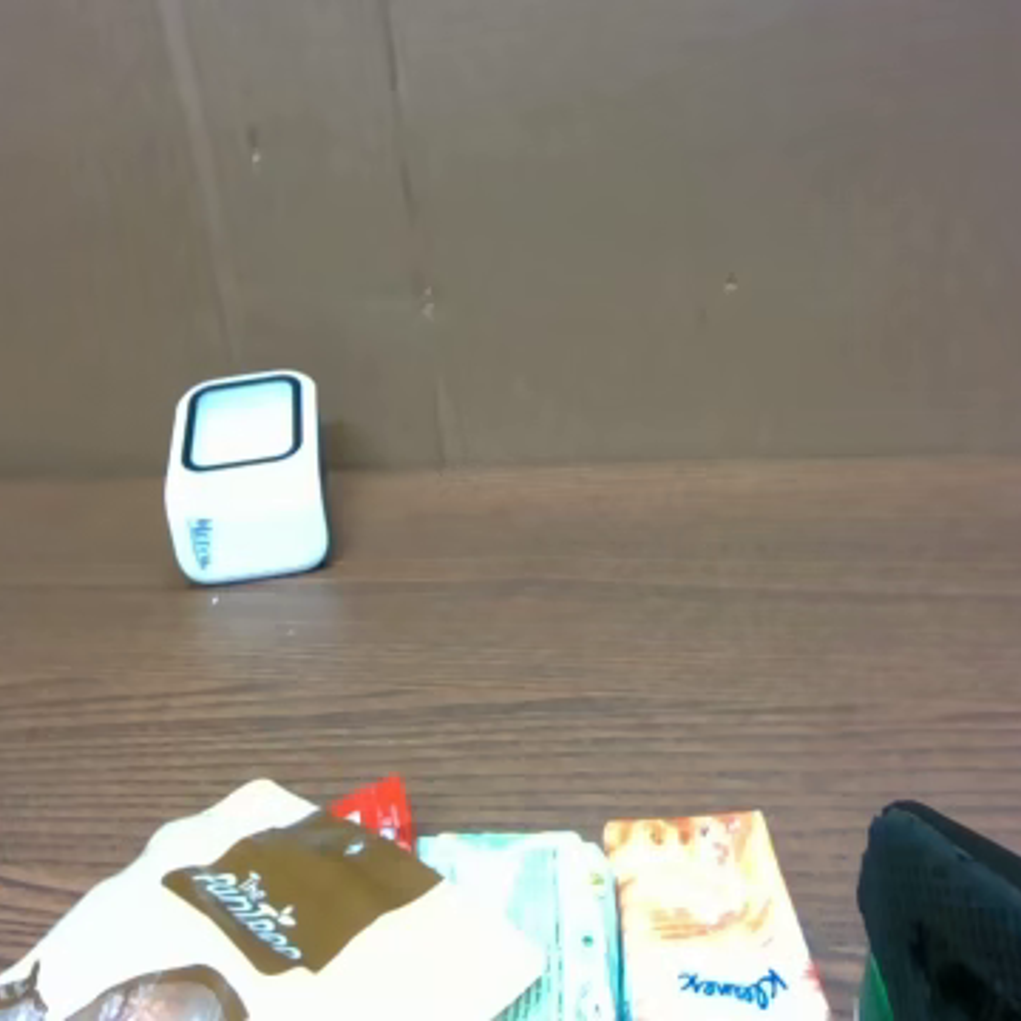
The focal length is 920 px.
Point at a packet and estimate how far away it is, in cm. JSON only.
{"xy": [713, 940], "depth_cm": 25.8}
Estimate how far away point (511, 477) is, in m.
0.620
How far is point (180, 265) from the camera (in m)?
0.637
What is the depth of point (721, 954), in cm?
25.4
